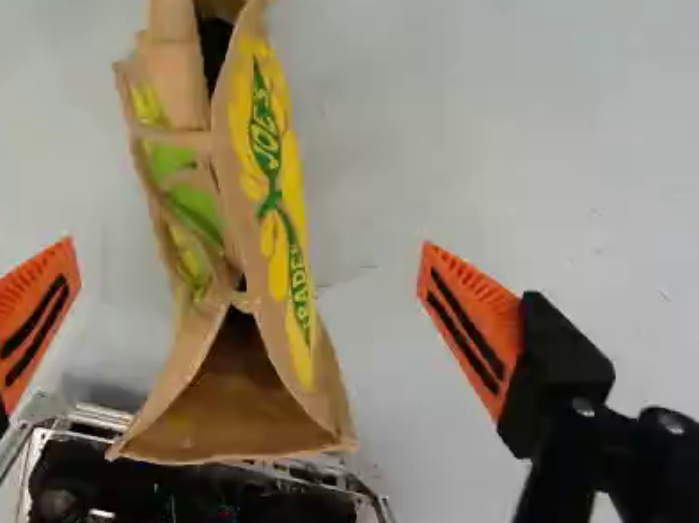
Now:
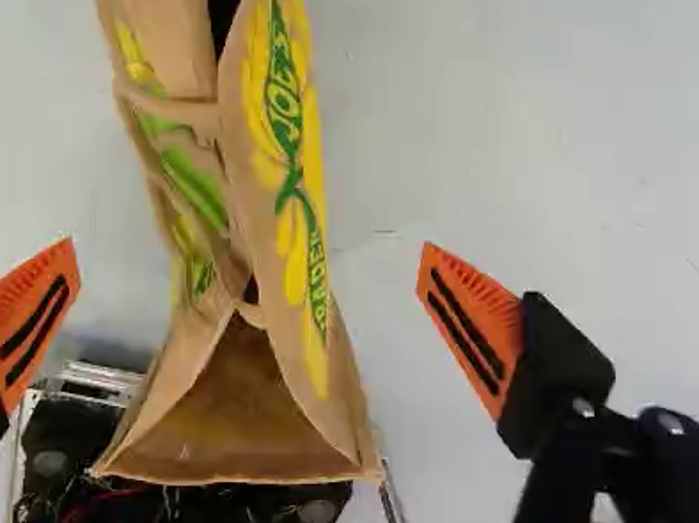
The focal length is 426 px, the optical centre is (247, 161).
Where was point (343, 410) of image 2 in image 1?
[326, 403]
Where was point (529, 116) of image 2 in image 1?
[483, 158]
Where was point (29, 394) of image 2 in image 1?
[37, 434]
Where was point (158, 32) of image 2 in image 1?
[168, 83]
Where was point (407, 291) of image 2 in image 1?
[395, 326]
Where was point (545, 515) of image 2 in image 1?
on the gripper
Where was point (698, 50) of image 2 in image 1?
[619, 98]
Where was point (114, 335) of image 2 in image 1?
[119, 380]
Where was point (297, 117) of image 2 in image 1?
[276, 152]
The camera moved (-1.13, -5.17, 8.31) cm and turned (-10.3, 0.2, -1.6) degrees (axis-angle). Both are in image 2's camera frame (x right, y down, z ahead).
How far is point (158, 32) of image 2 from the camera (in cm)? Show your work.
Match in image 1: (168, 83)
Lens distortion: small
With the camera's turn undone = (168, 83) rotated by (10.3, -0.2, 1.6) degrees = (166, -2)
Shift in y = -2 - 32 = -34 px
Pixels from centre = -2 - 161 = -163 px
Depth = (focal length * move down - pixels from centre * move ahead) / shift = (426 * (-5.17) - (-163) * 8.31) / (-34) = (-2202.42 - (-1354.53)) / (-34) = -847.89 / (-34) = 24.9 cm
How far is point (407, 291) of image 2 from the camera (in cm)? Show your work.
Match in image 1: (395, 326)
Lens distortion: small
With the camera's turn undone = (395, 326) rotated by (10.3, -0.2, 1.6) degrees = (382, 246)
Shift in y = 246 - 291 = -45 px
Pixels from centre = 246 - 161 = 85 px
Depth = (focal length * move down - pixels from centre * move ahead) / shift = (426 * (-5.17) - 85 * 8.31) / (-45) = (-2202.42 - 706.35) / (-45) = -2908.77 / (-45) = 64.6 cm
